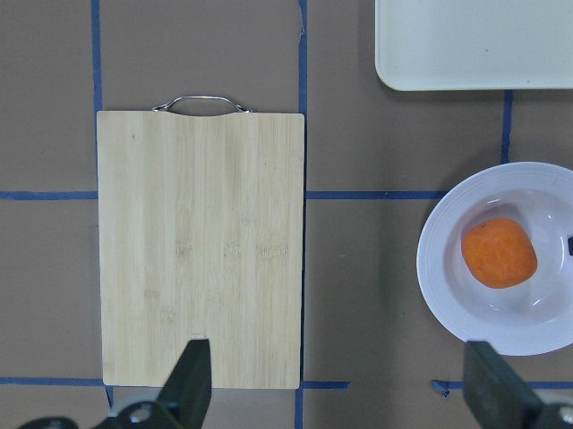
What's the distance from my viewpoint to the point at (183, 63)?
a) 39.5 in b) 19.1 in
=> b
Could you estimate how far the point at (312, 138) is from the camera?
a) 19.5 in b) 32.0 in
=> a
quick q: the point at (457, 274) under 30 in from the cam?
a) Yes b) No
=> a
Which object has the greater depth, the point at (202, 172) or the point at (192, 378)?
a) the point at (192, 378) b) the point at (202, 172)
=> b
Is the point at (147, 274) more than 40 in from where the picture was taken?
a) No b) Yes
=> a
